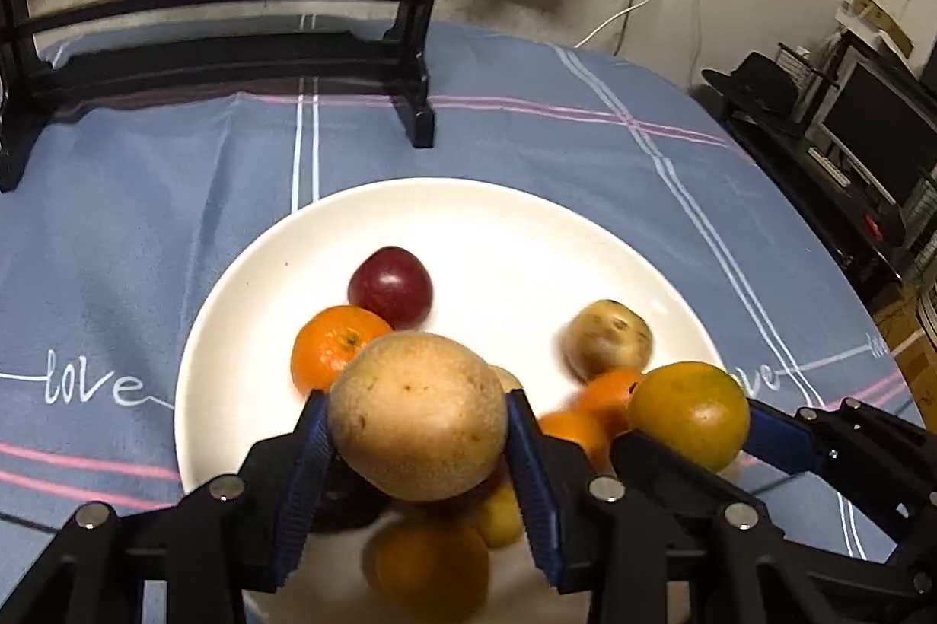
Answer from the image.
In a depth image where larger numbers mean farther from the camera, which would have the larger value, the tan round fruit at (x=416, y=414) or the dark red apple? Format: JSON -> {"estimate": "the dark red apple"}
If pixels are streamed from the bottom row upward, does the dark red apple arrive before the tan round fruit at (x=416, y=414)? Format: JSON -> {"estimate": "no"}
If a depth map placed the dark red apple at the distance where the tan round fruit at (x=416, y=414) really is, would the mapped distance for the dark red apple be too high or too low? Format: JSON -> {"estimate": "too low"}
